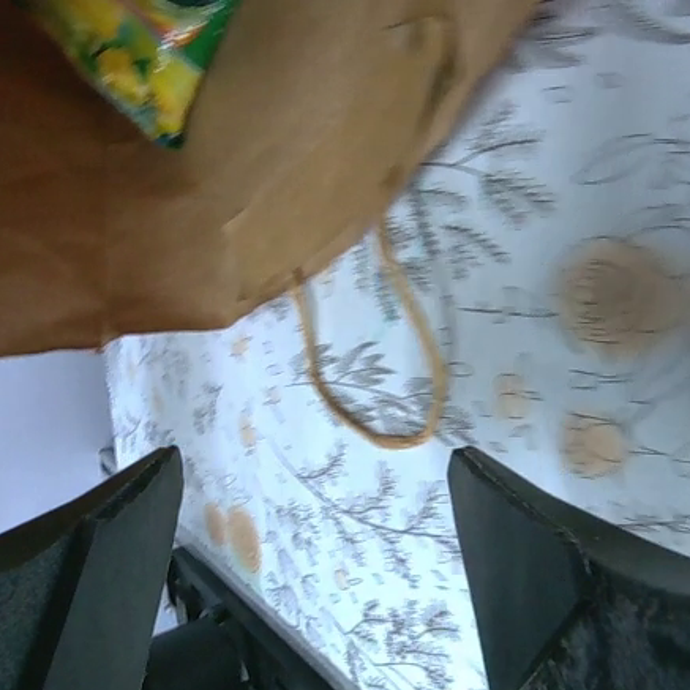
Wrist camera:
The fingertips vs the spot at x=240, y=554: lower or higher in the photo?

Higher

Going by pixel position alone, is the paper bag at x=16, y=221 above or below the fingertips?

Above

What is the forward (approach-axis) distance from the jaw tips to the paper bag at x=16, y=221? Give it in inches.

Approximately 7.4 in

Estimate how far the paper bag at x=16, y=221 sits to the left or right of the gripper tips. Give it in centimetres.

Left 15.6 cm

